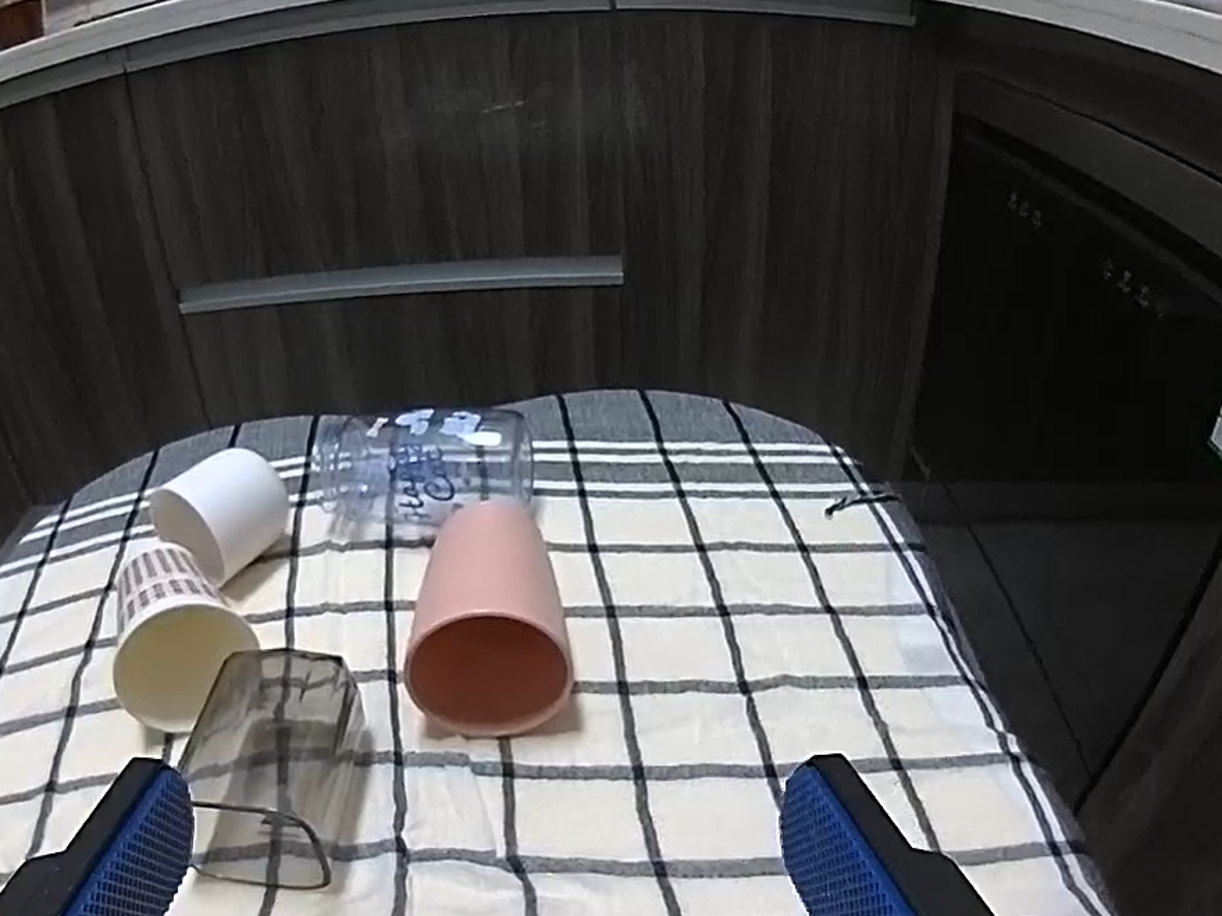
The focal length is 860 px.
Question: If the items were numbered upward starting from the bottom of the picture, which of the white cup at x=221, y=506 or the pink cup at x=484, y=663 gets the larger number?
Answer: the white cup

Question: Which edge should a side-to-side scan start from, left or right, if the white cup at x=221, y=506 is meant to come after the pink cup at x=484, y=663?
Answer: right

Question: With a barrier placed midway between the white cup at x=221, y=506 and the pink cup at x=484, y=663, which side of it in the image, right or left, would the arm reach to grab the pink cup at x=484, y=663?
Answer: right

